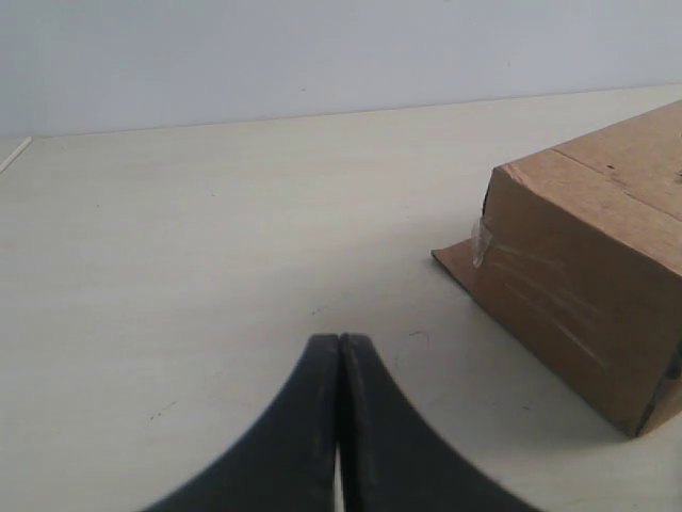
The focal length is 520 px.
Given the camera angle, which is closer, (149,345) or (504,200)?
(504,200)

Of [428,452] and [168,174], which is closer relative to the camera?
[428,452]

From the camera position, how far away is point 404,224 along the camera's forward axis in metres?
0.459

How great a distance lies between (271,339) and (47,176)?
376mm

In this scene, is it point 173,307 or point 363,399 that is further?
point 173,307

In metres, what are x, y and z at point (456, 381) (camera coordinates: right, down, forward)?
(0.071, 0.090, 0.319)

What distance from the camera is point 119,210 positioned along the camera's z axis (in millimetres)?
510

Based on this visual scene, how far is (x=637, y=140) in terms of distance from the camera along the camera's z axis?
334 mm

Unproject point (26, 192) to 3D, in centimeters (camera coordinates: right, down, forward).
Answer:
(-32.6, -4.2, 55.3)

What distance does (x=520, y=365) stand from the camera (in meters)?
0.326

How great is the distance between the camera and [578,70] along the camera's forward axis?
0.660m

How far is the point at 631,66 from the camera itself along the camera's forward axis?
2.171ft

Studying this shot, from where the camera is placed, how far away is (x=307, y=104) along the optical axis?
2.182 feet

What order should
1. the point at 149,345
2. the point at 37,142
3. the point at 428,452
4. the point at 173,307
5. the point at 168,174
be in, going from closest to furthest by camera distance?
the point at 428,452, the point at 149,345, the point at 173,307, the point at 168,174, the point at 37,142

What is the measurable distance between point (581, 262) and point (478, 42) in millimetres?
431

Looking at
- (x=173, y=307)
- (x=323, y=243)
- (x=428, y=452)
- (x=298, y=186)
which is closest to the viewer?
(x=428, y=452)

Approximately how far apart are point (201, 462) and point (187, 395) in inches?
1.92

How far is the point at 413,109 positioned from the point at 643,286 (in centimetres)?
46.0

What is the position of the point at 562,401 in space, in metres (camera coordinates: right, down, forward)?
(0.128, 0.097, 0.303)

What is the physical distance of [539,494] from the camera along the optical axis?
261 millimetres

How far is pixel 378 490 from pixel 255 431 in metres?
0.023

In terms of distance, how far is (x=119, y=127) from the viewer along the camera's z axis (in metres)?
0.668

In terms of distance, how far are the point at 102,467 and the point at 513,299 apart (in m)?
0.258
